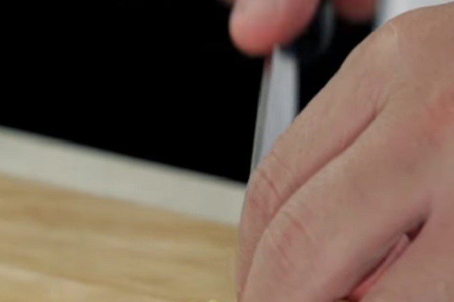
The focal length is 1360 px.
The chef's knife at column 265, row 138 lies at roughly 32.6 centimeters from the camera.
